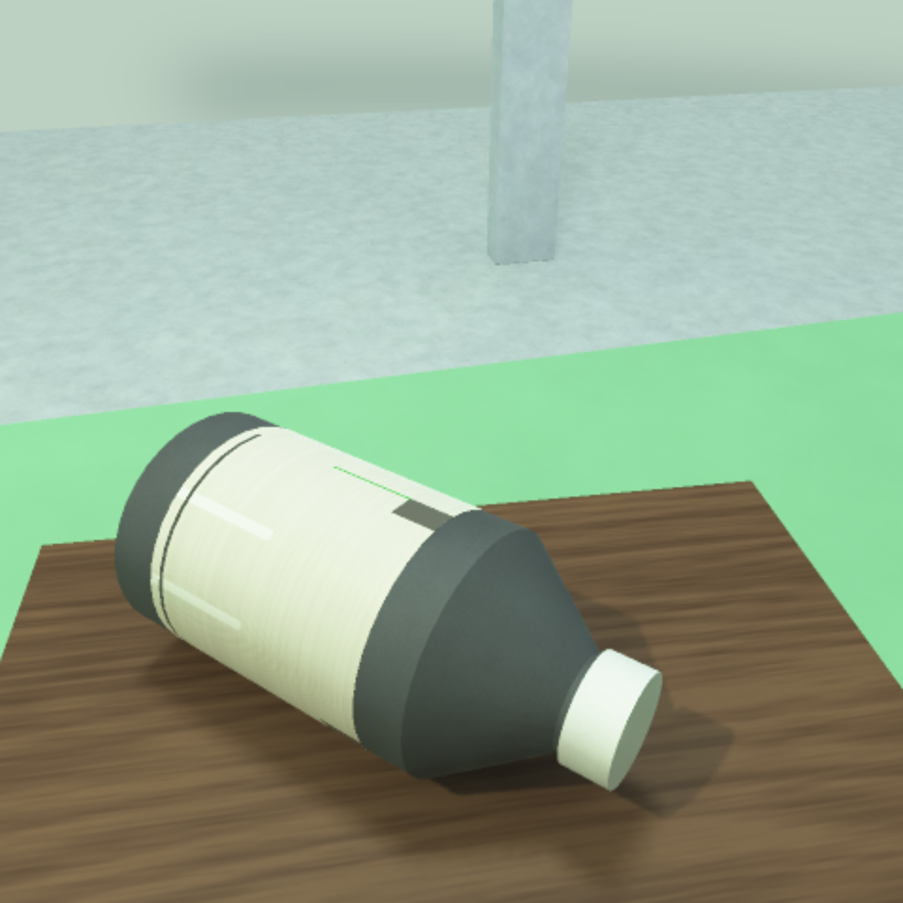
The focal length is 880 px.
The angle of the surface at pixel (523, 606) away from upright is 53°.
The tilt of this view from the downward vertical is 56°.
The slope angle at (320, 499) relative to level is 9°.
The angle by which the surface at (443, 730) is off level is 83°.
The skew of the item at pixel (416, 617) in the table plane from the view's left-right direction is 34°.
